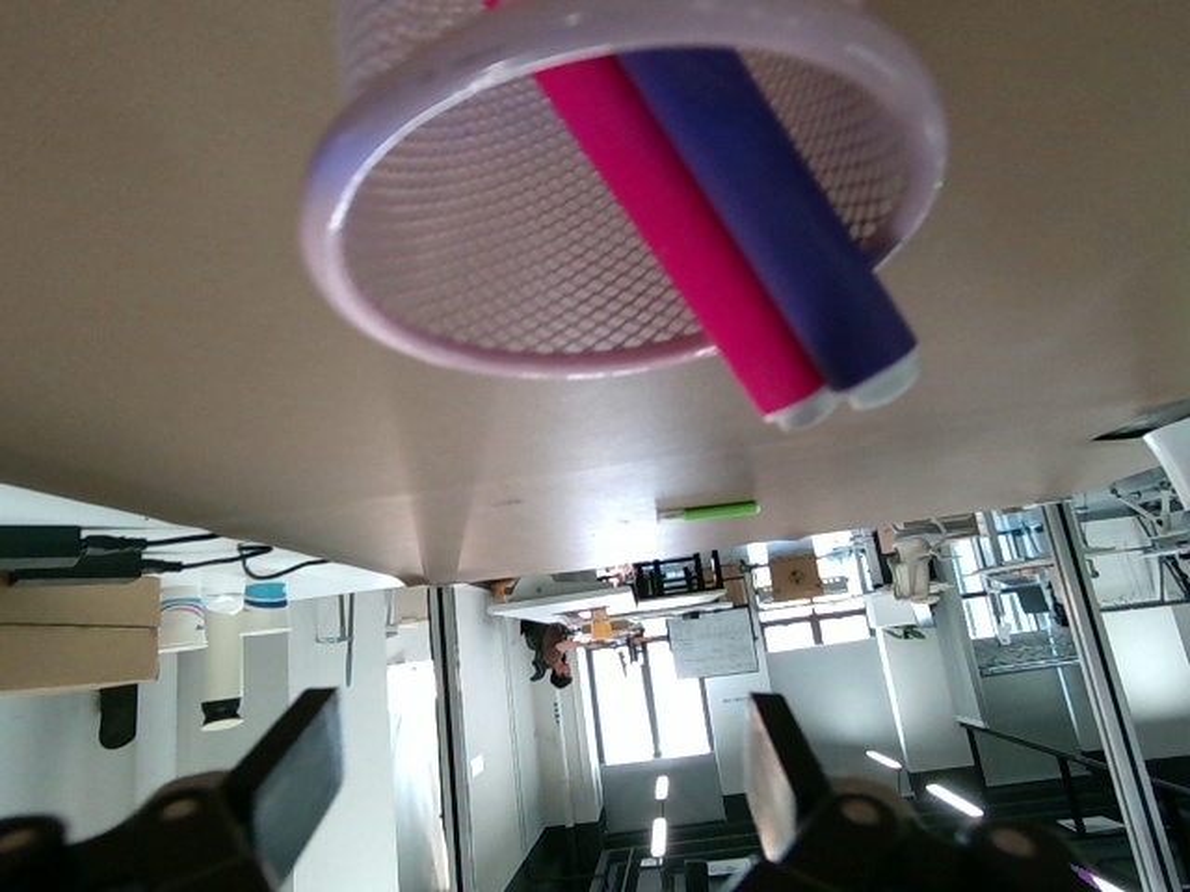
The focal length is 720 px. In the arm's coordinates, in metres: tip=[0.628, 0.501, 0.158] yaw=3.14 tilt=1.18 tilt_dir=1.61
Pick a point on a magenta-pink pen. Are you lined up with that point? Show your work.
Magenta-pink pen: pixel (592, 93)
Where the gripper would land if it went straight down: (492, 115)
Offset right in the image ≈ 0.021 m
Offset up in the image ≈ 0.088 m
Image right, in the arm's axes = (cos(yaw), sin(yaw)) = (cos(3.14), sin(3.14)) = (-1.000, 0.002)
Image up, in the arm's axes = (-sin(yaw), cos(yaw)) = (-0.002, -1.000)
Move = offset right × image right + offset up × image up = 0.021 × (-1.000, 0.002) + 0.088 × (-0.002, -1.000) = (-0.021, -0.088) m
New position = tip + move = (0.628, 0.501) + (-0.021, -0.088) = (0.607, 0.413) m
Length of the move = √((-0.021)² + (-0.088)²) = 0.090 m
Lined up (within 0.02 m)? 0.090 ≥ 0.02, so no
